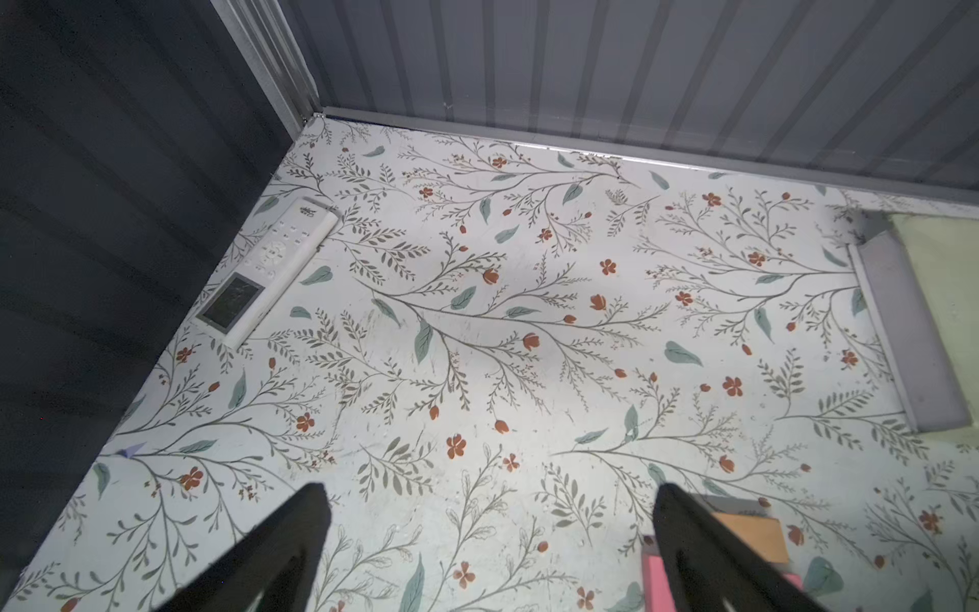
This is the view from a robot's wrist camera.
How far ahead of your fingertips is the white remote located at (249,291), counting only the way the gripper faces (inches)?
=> 9.0 in
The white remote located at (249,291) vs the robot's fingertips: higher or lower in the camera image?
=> higher
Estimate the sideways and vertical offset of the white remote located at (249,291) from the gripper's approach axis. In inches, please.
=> 8.8 in left, 1.8 in down
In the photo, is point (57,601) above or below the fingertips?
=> below
